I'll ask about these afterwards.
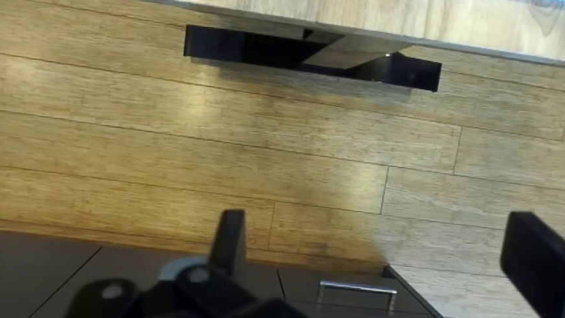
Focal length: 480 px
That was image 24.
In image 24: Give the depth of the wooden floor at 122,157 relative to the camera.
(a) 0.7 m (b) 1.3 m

b

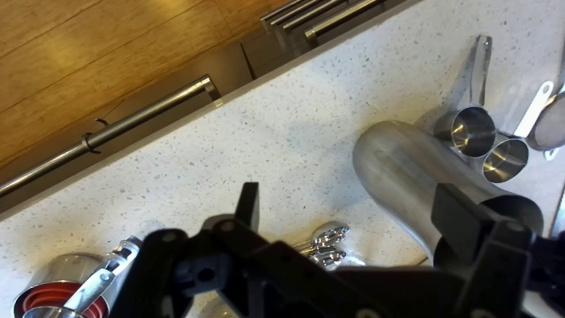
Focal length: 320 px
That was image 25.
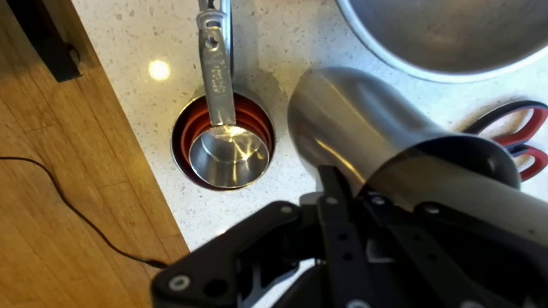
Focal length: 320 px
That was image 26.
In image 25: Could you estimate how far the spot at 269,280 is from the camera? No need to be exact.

0.1 m.

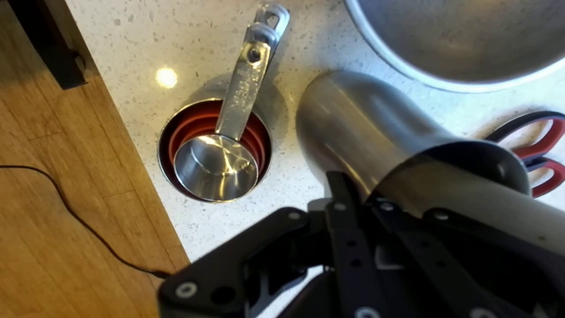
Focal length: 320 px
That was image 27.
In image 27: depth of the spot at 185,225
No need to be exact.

0.3 m.

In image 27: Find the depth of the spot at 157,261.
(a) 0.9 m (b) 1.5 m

b

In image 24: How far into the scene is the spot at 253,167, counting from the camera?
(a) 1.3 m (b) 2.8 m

a

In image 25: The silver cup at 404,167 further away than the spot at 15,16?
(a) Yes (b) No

b

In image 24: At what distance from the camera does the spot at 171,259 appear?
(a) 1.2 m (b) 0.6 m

a

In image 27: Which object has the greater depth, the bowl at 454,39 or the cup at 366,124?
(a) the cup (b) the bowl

b

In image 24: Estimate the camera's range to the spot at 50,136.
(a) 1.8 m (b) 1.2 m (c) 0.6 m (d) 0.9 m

b

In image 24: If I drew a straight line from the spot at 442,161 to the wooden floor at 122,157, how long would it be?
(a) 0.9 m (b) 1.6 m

a

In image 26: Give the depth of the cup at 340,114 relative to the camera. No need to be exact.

0.2 m.

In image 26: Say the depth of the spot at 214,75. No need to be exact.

0.2 m.

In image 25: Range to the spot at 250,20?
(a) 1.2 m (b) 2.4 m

a

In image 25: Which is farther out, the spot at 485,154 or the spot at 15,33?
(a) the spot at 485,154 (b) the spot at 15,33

b

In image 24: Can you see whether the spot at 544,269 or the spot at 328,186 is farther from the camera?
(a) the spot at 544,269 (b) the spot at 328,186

b

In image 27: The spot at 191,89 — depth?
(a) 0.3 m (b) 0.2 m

a

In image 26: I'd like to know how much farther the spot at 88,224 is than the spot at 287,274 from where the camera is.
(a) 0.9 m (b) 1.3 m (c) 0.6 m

b

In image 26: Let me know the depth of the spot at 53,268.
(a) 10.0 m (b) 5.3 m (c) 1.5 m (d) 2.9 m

c

